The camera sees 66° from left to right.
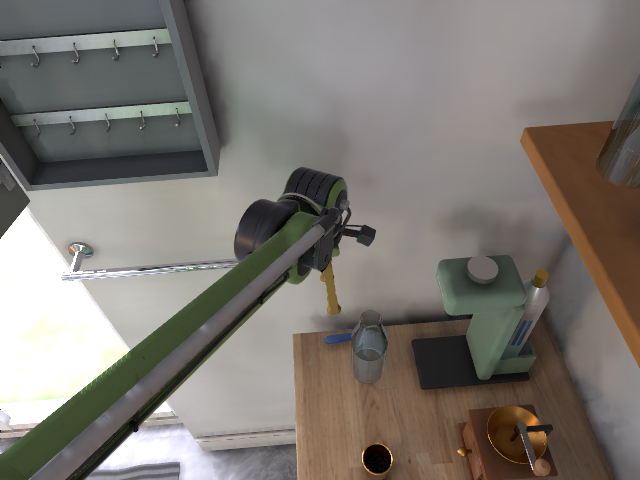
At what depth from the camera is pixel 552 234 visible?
3.433 feet

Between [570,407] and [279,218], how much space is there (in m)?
0.81

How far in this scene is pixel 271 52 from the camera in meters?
0.69

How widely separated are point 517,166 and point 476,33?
0.950ft

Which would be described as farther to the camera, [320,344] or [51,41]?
[320,344]

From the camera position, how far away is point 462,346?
1129 mm

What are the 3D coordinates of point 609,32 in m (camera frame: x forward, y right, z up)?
(0.702, 0.416, 0.298)

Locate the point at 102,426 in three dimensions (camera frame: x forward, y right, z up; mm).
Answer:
(314, -140, -120)

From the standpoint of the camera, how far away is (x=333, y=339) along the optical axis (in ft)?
3.78

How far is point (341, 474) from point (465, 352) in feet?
1.27

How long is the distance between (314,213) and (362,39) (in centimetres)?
25.4

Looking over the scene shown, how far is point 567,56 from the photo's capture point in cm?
72.6

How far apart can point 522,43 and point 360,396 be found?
0.76 meters

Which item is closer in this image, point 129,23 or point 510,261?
point 129,23

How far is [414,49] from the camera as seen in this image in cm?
70.1

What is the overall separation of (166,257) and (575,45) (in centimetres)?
82.3

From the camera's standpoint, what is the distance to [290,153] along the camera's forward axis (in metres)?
0.83

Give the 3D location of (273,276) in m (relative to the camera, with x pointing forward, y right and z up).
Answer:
(0.478, -0.046, -0.036)

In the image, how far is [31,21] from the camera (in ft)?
2.03

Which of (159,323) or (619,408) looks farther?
(159,323)

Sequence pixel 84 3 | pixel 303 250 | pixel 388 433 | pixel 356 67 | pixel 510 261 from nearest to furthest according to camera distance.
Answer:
1. pixel 303 250
2. pixel 84 3
3. pixel 356 67
4. pixel 510 261
5. pixel 388 433

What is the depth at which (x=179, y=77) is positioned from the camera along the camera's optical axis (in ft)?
2.27

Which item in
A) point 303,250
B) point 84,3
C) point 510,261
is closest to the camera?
point 303,250
